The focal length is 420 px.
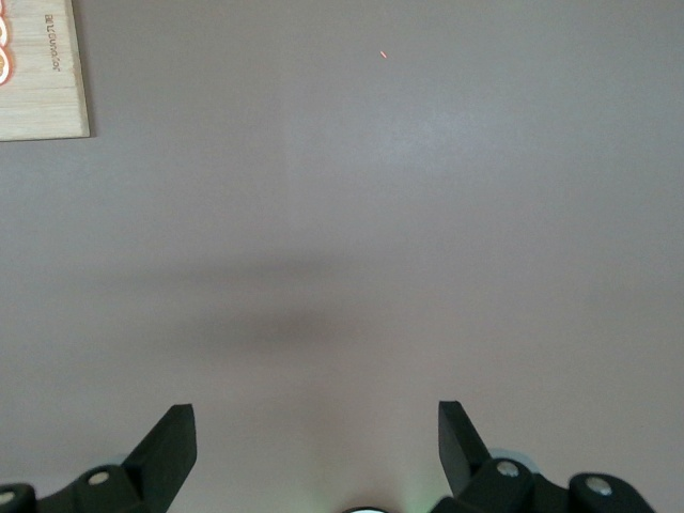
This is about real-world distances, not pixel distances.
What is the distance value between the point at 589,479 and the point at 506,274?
532 mm

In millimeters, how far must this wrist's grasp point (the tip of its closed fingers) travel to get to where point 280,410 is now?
517

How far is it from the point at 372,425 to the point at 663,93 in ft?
2.056

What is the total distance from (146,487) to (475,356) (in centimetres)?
57.1

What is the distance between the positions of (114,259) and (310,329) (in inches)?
12.12

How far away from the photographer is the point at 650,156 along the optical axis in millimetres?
569

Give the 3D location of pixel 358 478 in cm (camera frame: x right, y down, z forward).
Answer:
(2.2, 35.2, 65.7)

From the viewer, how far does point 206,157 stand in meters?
0.583

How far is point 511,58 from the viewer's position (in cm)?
55.3

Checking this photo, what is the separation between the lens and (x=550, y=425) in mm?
635

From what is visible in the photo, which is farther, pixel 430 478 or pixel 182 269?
pixel 430 478

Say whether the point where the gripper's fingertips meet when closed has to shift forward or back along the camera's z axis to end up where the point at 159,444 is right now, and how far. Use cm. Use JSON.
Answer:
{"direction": "back", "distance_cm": 4.3}

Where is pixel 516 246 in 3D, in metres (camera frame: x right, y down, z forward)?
(0.247, -0.017, 0.593)

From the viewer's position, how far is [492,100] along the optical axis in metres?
0.562

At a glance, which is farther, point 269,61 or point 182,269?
point 182,269

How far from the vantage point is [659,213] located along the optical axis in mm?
580

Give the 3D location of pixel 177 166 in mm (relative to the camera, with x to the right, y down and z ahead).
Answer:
(-237, -131, 585)

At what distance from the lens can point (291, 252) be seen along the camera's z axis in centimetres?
60.2

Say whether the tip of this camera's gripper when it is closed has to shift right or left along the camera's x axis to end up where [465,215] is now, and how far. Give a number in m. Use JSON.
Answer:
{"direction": "right", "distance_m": 0.183}

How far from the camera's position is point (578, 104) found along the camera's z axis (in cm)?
56.0

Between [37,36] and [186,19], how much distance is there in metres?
0.195

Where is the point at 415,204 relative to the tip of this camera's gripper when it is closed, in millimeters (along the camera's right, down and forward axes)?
(111, -136, 423)

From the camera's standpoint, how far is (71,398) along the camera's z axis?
0.645m

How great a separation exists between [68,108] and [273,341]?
0.430 metres
